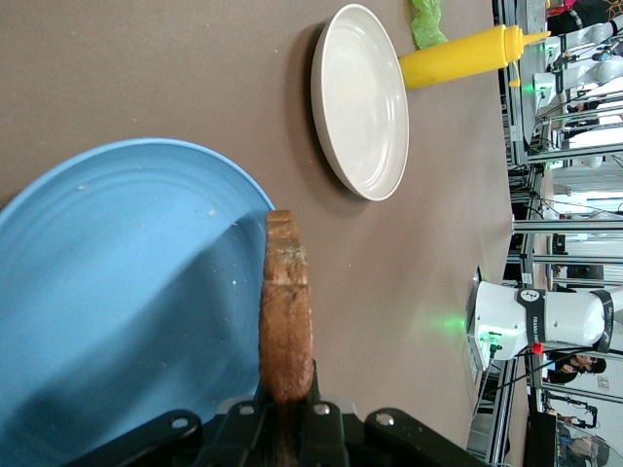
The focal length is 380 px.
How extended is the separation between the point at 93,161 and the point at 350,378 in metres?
0.34

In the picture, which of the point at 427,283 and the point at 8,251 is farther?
the point at 427,283

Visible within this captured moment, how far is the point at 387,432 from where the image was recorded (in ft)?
0.34

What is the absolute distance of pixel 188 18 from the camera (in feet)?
0.81

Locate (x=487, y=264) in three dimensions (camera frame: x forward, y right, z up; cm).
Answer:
(107.5, 49.3, -7.7)

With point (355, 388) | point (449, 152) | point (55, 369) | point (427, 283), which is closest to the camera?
point (55, 369)

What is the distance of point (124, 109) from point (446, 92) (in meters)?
0.69

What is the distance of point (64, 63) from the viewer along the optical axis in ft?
0.61

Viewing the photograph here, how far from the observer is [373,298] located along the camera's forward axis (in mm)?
469

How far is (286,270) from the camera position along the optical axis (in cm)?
15.6

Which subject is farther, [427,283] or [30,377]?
[427,283]

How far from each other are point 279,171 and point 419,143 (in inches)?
14.45

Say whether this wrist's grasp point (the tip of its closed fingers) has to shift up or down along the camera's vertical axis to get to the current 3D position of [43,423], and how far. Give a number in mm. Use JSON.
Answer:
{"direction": "down", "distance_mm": 30}

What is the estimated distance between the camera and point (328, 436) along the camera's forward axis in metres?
0.10

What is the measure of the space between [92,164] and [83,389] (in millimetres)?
121

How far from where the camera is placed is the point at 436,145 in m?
0.69

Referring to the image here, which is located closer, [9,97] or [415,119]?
[9,97]

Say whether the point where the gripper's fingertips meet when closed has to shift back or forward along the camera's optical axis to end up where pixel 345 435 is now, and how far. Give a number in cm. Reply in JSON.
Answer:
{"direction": "back", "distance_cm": 5.5}

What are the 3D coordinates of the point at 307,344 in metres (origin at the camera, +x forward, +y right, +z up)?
(0.138, -0.003, -0.039)

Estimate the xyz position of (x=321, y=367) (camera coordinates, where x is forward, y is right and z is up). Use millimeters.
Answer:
(372, 7, -128)

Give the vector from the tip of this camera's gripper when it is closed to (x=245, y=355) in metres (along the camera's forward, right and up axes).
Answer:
(0.113, -0.041, -0.025)

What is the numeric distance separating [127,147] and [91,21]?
67 mm

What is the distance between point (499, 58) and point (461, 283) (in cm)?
49.6

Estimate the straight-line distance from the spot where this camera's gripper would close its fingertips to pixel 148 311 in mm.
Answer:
117

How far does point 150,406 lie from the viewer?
0.766 ft

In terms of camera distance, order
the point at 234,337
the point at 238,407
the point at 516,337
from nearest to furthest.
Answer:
the point at 238,407
the point at 234,337
the point at 516,337

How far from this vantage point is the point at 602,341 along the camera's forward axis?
31.89 inches
